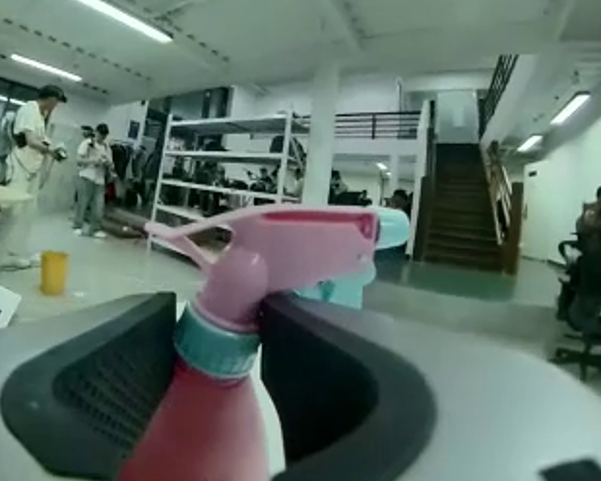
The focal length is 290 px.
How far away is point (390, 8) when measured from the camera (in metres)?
2.227

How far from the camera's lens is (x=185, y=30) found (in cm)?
259.5

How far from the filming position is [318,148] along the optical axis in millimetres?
3186

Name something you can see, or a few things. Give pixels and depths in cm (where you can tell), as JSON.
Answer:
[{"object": "teal collar", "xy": [218, 346], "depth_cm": 9.8}, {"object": "bottle", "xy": [196, 460]}]

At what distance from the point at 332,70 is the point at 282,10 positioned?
968mm

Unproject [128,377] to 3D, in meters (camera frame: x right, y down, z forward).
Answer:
(-0.046, 0.042, 0.075)

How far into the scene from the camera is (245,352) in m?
0.102

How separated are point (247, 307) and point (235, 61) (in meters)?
4.141

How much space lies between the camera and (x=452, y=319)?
2.858 meters

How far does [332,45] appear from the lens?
296.9 centimetres

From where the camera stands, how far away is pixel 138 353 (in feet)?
0.257

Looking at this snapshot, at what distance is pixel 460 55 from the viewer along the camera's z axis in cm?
288.9

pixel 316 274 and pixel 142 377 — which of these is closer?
pixel 142 377

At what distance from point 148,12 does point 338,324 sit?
3.535 meters

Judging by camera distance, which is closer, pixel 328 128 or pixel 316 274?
pixel 316 274

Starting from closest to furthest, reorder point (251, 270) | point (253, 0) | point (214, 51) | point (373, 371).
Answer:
point (373, 371) < point (251, 270) < point (253, 0) < point (214, 51)

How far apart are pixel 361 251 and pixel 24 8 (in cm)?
423.2

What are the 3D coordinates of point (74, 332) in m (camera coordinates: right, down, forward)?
(-0.052, 0.026, 0.059)
